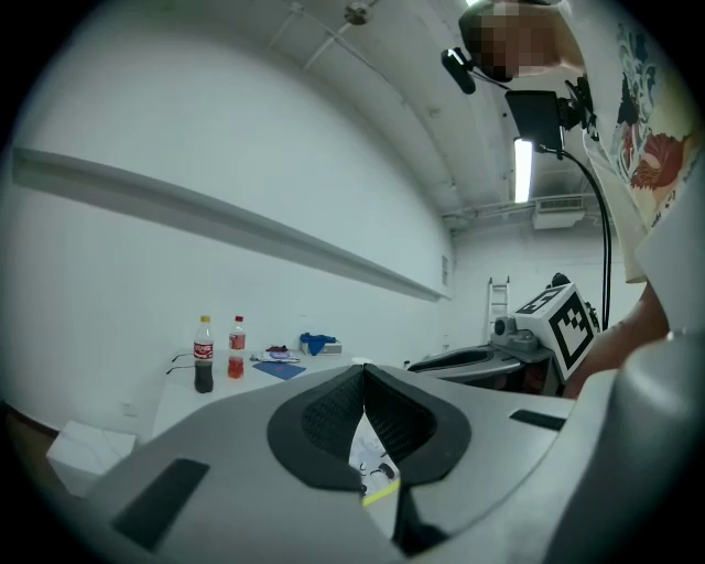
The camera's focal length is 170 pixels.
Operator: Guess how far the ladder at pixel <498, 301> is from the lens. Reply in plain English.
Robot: Depth: 2.73 meters.
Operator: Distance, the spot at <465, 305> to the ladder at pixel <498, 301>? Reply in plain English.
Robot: That's roughly 0.68 meters.
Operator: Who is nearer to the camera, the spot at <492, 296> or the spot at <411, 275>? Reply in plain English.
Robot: Closer: the spot at <411, 275>
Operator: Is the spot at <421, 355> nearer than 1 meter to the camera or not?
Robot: No.
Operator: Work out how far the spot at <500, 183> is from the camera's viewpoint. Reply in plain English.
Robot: Maybe 2.05 meters.
